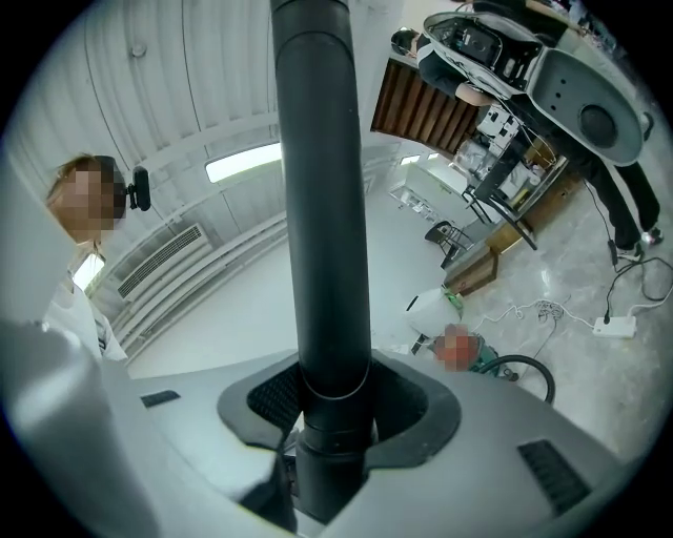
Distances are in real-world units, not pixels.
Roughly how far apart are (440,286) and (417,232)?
1199mm

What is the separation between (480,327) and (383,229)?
7.263ft

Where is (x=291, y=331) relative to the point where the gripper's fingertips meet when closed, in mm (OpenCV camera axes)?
(-571, 688, 1734)

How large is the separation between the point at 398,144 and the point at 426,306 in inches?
137.81

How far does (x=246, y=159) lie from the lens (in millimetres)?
1167

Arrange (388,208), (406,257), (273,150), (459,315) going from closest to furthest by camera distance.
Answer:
(273,150)
(459,315)
(406,257)
(388,208)

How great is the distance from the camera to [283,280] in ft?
7.076

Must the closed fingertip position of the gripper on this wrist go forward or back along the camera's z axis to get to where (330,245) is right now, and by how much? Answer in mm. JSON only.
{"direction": "back", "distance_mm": 34}

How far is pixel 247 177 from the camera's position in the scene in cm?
159.5

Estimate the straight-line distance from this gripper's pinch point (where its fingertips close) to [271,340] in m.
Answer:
1.992

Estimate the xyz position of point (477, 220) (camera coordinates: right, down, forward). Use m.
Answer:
(2.888, -1.063, 2.613)

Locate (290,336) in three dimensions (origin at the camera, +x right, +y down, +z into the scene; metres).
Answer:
(-0.585, 0.797, 1.808)

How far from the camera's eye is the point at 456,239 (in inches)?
108.57

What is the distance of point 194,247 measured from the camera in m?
1.436

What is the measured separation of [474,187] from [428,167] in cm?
366.4

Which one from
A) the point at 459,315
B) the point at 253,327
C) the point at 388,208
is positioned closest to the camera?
the point at 459,315

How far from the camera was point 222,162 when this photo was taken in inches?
40.24

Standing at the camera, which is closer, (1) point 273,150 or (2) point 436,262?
(1) point 273,150

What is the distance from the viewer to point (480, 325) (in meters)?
1.169

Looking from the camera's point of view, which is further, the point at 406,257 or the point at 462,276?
the point at 406,257

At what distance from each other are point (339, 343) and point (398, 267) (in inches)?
102.09

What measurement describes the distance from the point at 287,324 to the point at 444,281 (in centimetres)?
257.7

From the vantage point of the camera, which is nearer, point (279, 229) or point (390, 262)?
point (279, 229)

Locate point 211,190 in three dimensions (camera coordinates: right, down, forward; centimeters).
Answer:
(-140.4, -89.0, 137.4)

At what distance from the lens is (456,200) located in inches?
115.63

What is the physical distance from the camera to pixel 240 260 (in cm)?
211.1

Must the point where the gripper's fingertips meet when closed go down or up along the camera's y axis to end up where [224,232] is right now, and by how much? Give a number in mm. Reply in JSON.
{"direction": "up", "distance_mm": 581}
